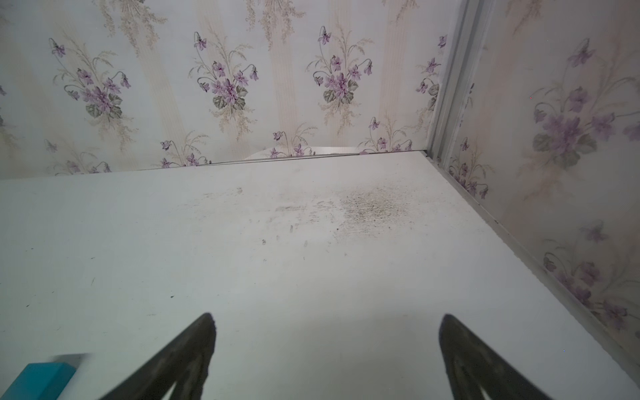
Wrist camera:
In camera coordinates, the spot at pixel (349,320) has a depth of 210 mm.
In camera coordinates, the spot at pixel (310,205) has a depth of 349 mm.
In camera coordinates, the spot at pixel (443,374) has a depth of 175 mm.
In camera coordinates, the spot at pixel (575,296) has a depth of 259 mm.
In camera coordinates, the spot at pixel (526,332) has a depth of 197 mm.
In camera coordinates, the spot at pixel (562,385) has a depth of 167 mm.
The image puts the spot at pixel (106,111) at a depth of 434 mm.
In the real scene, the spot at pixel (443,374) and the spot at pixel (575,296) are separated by 218 mm, point to point.
